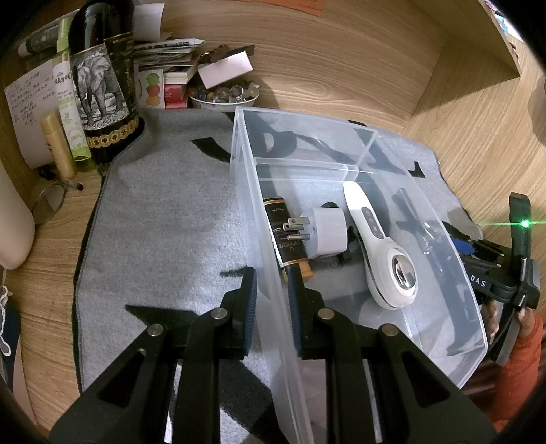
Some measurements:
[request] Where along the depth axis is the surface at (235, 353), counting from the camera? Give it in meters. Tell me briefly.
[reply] It's roughly 0.067 m from the lens.
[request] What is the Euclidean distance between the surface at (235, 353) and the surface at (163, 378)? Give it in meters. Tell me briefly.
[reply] It comes to 0.029 m.
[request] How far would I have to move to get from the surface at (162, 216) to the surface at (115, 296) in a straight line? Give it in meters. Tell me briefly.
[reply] Around 0.082 m, point to point.
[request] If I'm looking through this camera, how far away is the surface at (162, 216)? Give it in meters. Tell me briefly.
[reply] It's roughly 0.169 m from the lens.
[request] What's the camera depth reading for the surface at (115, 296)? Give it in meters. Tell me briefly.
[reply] Its depth is about 0.123 m.
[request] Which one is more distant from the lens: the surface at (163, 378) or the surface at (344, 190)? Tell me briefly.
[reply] That's the surface at (344, 190).
